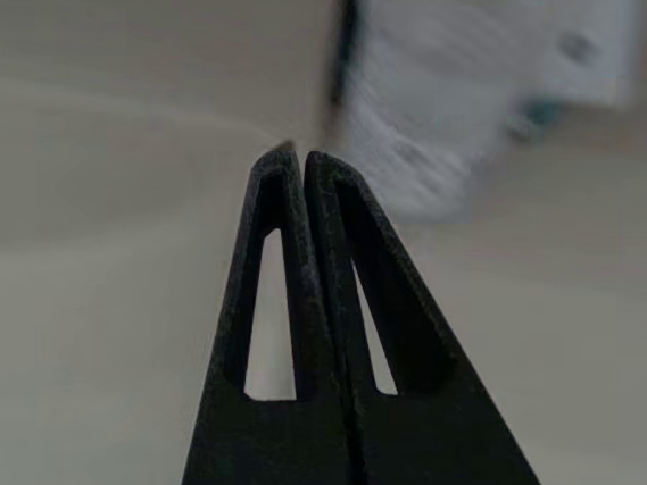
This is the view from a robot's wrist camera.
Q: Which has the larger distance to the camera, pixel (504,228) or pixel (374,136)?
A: pixel (504,228)
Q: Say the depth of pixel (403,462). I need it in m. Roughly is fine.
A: 0.08 m
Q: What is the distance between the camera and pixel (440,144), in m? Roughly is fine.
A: 0.28 m
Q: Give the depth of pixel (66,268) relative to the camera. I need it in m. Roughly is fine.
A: 0.36 m
